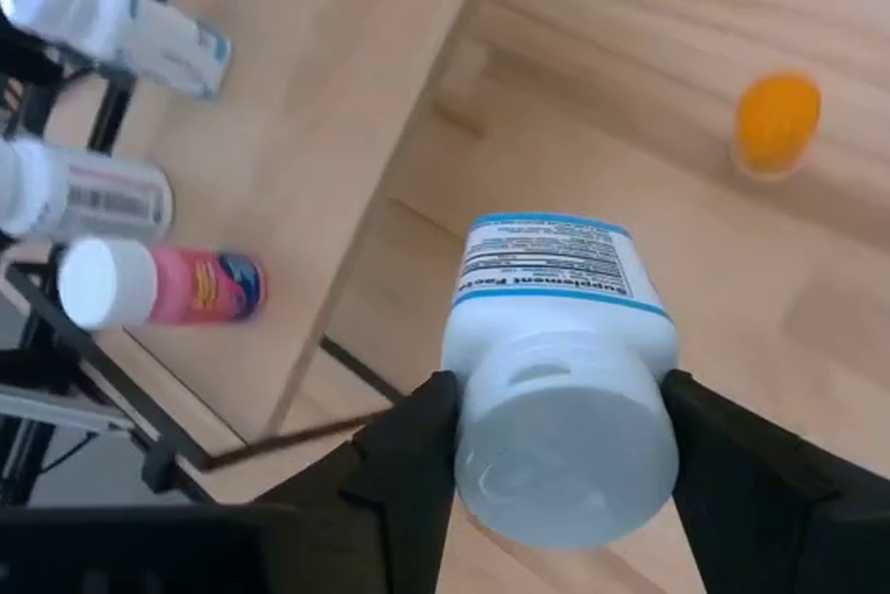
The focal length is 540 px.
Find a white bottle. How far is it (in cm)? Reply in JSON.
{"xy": [559, 335], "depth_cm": 9.0}
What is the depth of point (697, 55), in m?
0.35
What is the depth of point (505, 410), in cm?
8.2
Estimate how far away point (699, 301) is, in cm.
34.2
